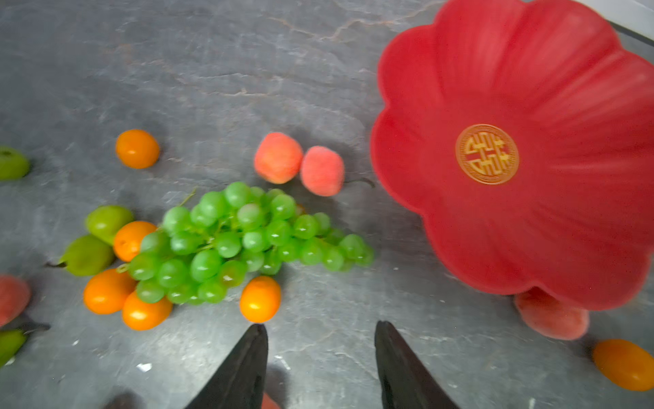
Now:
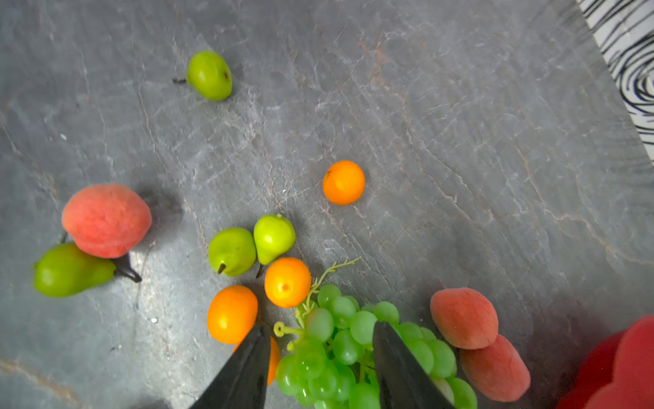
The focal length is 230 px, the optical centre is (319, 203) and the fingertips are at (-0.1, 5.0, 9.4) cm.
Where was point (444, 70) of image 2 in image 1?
[178, 15]
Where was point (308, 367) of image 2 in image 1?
[142, 271]
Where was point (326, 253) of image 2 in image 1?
[169, 204]
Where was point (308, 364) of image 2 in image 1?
[142, 270]
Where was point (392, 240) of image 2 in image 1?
[213, 156]
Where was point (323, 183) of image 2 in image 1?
[123, 161]
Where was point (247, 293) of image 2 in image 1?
[107, 270]
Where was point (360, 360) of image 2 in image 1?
[201, 240]
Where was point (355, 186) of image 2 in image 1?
[145, 144]
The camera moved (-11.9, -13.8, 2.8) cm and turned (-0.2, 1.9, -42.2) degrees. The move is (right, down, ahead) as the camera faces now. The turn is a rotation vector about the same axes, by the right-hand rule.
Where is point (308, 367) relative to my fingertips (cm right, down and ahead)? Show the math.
Match in image 1: (142, 271)
Lens distortion: small
With the camera's turn undone = (142, 271) rotated by (0.2, -1.9, 42.2) degrees = (130, 129)
Shift in y = 129 − 367 = -238 px
Pixels from centre = 129 − 203 = -74 px
Depth = (focal length × move down − pixels from centre × move ahead) / shift = (230 × (-13.8) − (-74) × 2.8) / (-238) = (-3174 − (-207.2)) / (-238) = -2966.8 / (-238) = 12.5 cm
Right of the camera ≈ -0.6 cm
Down from the camera ≈ 8.4 cm
From the fingertips = (right, down, depth) − fingertips = (-0.6, 8.4, 12.5) − (-0.1, 5.0, 9.4) = (-0.5, 3.4, 3.1) cm
Between the fingers? no
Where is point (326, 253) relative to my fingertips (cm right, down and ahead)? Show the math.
Match in image 1: (169, 204)
Lens distortion: small
With the camera's turn undone = (169, 204) rotated by (0.2, -1.9, 42.2) degrees = (198, 97)
Shift in y = 97 − 253 = -156 px
Pixels from centre = 97 − 203 = -106 px
Depth = (focal length × move down − pixels from centre × move ahead) / shift = (230 × (-13.8) − (-106) × 2.8) / (-156) = (-3174 − (-296.8)) / (-156) = -2877.2 / (-156) = 18.4 cm
Right of the camera ≈ 0.6 cm
Down from the camera ≈ 3.8 cm
From the fingertips = (right, down, depth) − fingertips = (0.6, 3.8, 18.4) − (-0.1, 5.0, 9.4) = (0.7, -1.2, 9.0) cm
Between the fingers? no
